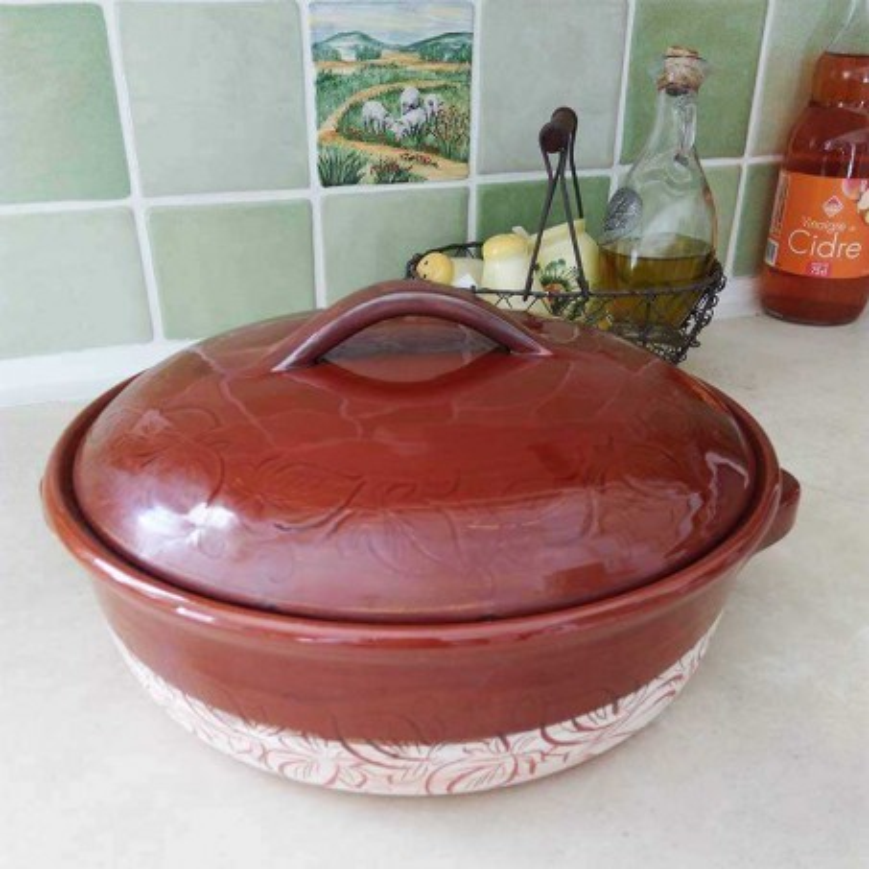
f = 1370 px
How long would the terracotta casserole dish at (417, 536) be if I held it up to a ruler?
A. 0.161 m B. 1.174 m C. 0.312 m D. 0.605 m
C

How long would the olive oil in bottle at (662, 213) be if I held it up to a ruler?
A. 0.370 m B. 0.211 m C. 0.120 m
B

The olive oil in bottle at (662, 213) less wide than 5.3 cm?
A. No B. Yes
A

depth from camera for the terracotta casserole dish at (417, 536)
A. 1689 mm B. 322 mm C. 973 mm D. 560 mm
D

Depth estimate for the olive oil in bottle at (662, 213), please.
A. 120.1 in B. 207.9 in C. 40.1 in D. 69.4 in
C

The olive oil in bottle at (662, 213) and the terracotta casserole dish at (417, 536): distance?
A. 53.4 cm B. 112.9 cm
A

